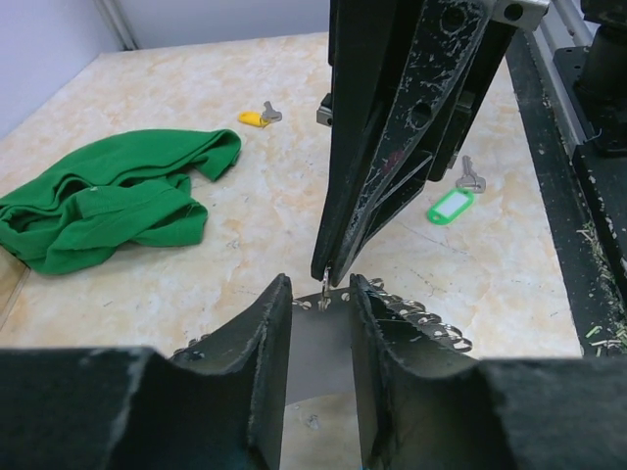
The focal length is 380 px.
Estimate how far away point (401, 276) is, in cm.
29.9
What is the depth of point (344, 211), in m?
0.162
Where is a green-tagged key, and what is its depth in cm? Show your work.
Location: (449, 208)
Opposite edges: (443, 197), (458, 215)
Span in pixels = √((458 − 443)² + (215 − 197)²) = 23 px
Physical span ≈ 2.2 cm
Distance from the camera = focal length × physical span / span in pixels = 380 × 2.2 / 23 = 36.3 cm
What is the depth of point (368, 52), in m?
0.140
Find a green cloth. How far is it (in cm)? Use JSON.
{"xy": [120, 190], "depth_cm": 33.3}
